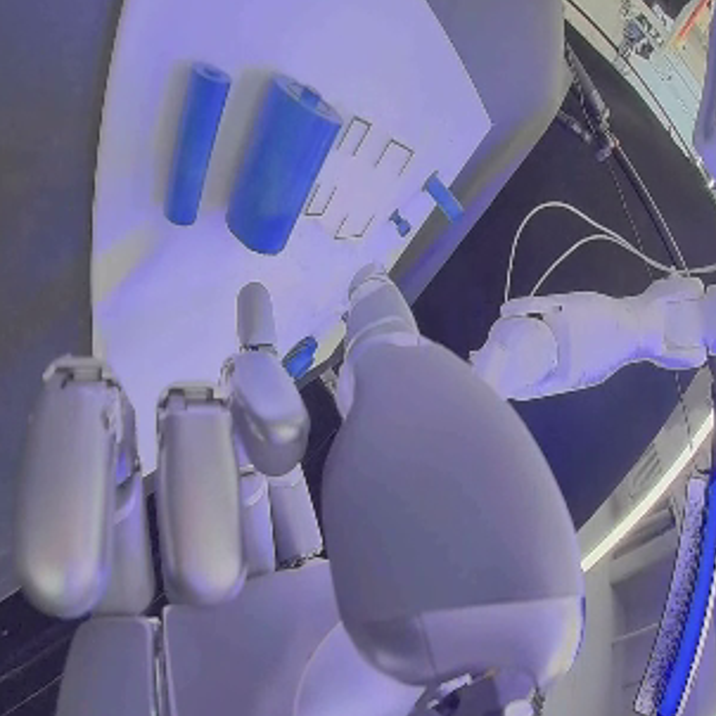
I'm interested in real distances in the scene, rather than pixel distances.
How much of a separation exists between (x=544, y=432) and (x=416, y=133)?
106.2 centimetres

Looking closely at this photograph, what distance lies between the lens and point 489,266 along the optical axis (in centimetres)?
76.5

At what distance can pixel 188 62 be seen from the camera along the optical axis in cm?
8.2

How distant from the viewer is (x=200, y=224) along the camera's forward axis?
0.452ft

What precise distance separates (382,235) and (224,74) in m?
0.246

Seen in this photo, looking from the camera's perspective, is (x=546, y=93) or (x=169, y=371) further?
(x=546, y=93)

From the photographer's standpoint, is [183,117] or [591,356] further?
[591,356]

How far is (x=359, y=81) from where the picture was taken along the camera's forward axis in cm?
14.9

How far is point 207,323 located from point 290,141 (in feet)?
0.393

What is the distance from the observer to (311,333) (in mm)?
382

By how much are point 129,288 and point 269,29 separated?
0.360 feet

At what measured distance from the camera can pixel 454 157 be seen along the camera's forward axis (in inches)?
12.76

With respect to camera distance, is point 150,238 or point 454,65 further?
point 454,65

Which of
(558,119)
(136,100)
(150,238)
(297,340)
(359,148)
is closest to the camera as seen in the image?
(136,100)

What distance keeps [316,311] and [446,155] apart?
0.629 ft

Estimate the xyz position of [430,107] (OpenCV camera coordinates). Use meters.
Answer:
(0.058, -0.154, 0.218)

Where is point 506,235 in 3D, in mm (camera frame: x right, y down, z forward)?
(366, -241, 730)

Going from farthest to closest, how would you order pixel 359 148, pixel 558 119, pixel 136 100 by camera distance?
pixel 558 119 → pixel 359 148 → pixel 136 100

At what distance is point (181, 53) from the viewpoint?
3.08 inches

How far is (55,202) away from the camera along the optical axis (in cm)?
7.6

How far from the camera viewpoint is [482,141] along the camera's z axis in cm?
35.0

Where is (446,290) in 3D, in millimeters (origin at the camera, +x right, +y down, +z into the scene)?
(239, -145, 842)

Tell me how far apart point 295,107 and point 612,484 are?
1.352 metres
